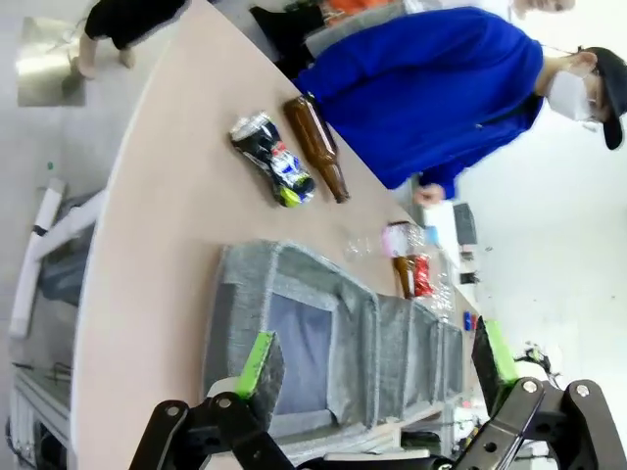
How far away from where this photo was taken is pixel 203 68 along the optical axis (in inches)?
17.32

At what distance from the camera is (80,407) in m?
0.219

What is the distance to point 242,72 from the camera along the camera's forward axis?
50.5cm

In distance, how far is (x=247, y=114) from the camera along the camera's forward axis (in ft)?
1.627

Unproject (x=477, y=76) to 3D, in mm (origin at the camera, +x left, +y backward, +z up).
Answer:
(-360, -665, 358)

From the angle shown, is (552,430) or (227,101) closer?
(552,430)

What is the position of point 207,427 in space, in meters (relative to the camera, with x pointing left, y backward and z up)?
(0.030, -0.089, -0.053)

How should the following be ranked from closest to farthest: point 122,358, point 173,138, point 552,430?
1. point 552,430
2. point 122,358
3. point 173,138

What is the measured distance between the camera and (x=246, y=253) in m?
0.368

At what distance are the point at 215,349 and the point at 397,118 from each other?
64.2cm

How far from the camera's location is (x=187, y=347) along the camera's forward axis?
338 mm

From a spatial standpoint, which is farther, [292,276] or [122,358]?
[292,276]

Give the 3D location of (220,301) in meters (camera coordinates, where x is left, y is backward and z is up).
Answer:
(0.097, -0.361, -0.064)

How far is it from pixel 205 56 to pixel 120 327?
0.378 metres

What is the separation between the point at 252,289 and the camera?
345 mm

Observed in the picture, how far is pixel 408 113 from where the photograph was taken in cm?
74.8

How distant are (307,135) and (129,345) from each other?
1.367 feet

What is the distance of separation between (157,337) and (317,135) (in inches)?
15.57

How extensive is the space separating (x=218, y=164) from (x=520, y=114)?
746 mm

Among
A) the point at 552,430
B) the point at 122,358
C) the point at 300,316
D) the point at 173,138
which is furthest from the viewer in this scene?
the point at 300,316

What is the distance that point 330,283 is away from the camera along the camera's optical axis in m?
0.513

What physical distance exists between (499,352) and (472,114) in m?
0.782

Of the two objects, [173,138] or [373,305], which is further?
[373,305]
